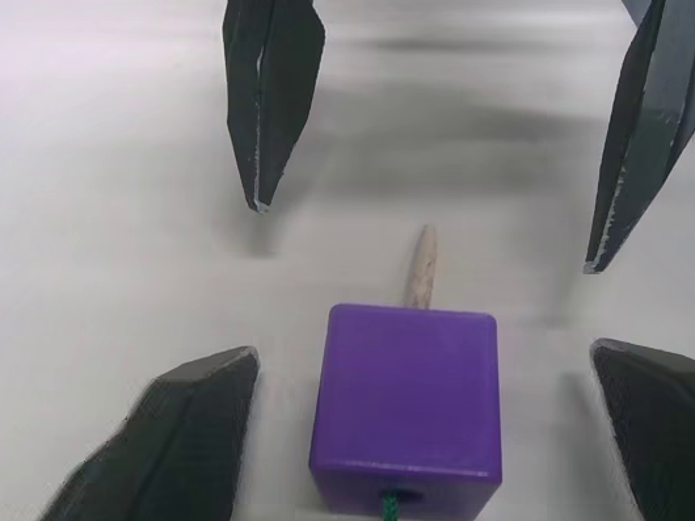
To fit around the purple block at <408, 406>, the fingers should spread 1 inch.
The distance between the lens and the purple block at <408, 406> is 3 inches.
